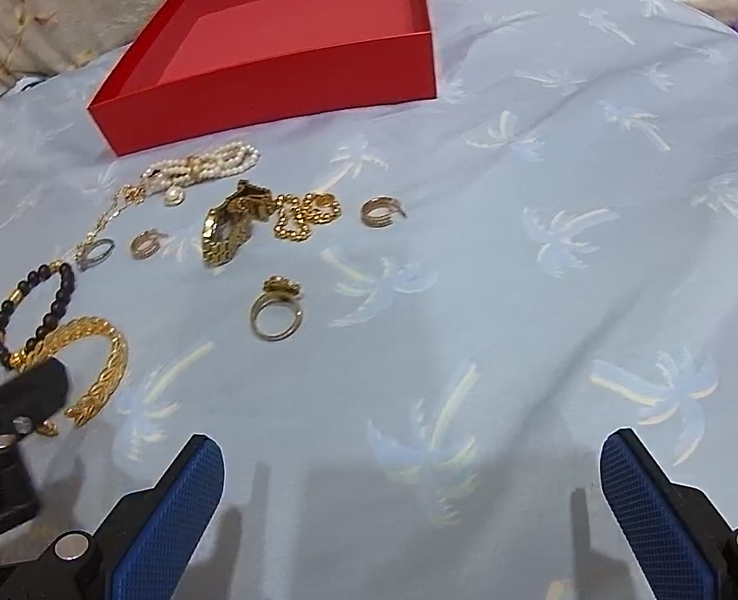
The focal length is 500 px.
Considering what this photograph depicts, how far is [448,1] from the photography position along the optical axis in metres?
0.387

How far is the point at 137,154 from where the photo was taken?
0.328 meters

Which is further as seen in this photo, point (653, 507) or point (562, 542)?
point (562, 542)

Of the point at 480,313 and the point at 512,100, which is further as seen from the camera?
the point at 512,100

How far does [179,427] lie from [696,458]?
0.173 metres

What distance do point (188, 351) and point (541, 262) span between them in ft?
0.477

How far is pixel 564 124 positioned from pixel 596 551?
232mm

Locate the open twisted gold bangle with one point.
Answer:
(88,365)

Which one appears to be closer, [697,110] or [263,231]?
[263,231]

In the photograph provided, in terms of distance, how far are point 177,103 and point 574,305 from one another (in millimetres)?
272

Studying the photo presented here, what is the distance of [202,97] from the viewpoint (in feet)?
0.962

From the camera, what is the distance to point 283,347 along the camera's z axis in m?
0.183

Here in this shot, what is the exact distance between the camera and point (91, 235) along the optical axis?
262mm

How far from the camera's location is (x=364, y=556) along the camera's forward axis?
127 mm

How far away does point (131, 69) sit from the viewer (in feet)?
1.137

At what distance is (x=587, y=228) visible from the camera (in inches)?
7.94

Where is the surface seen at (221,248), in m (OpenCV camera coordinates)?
(-0.066, -0.023, 0.217)

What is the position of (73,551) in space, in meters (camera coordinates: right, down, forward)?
(-0.052, 0.042, 0.067)
